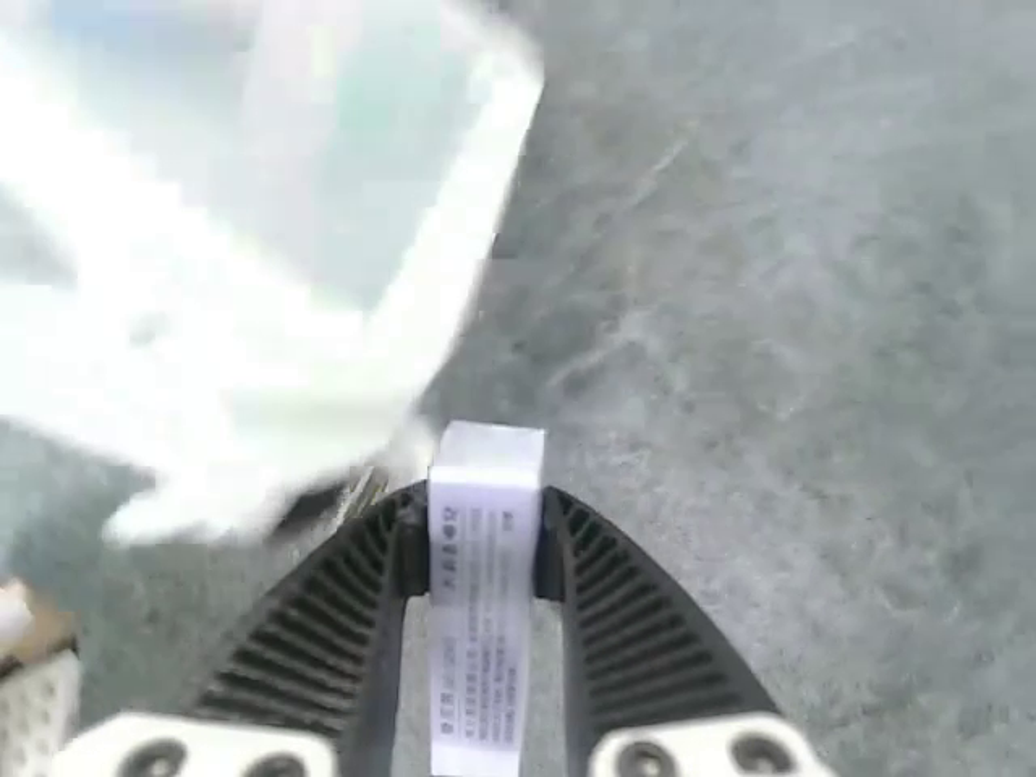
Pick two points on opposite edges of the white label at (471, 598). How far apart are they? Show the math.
True size ≈ 1.7 cm
Edges: (431, 597), (531, 601)
Apparent size = √((531 - 431)² + (601 - 597)²) = 100 px
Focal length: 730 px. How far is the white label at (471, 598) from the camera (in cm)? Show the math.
Depth = focal length × true size / apparent size = 730 × 1.7 / 100 = 12.4 cm
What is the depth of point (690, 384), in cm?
27.9
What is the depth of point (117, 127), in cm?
27.3
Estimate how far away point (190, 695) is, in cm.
8.3
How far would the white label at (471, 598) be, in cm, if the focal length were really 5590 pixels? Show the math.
Depth = focal length × true size / apparent size = 5590 × 1.7 / 100 = 95.0 cm
